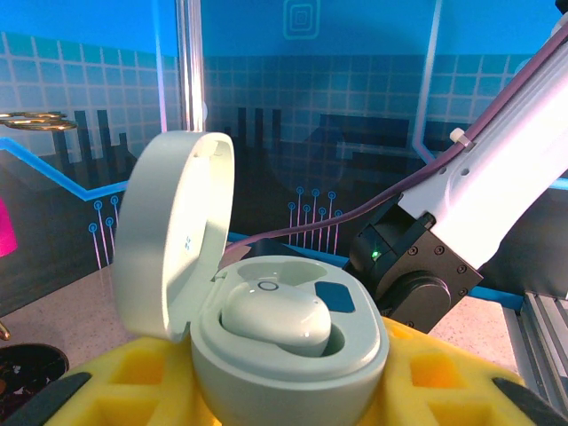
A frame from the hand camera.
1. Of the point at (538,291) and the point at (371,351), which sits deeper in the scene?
The point at (538,291).
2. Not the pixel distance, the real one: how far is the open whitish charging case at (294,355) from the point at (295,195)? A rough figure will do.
Roughly 29 inches.
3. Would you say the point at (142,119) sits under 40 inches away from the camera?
Yes.
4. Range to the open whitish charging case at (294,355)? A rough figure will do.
Roughly 2 inches.
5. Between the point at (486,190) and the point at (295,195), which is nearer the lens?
The point at (486,190).
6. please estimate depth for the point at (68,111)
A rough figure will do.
Roughly 22 inches.
